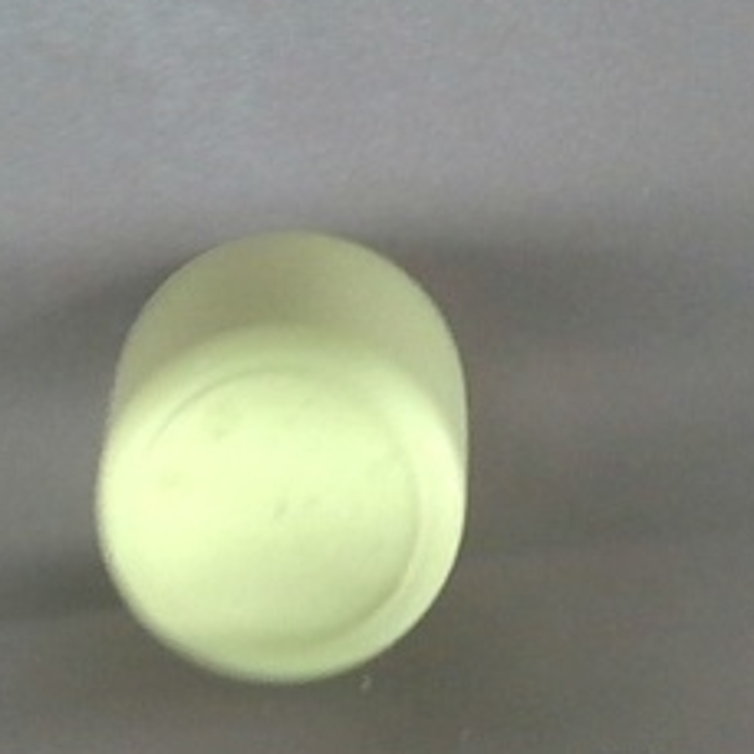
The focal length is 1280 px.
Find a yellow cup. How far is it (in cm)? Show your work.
Position in the image: (281, 462)
Opposite edges: (104, 435), (470, 481)
Span in pixels = √((470 − 104)² + (481 − 435)²) = 369 px
Actual span ≈ 5.6 cm
Depth = focal length × actual span / span in pixels = 1280 × 5.6 / 369 = 19.4 cm
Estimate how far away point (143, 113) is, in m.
0.263
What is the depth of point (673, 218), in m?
0.267
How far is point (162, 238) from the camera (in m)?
0.267
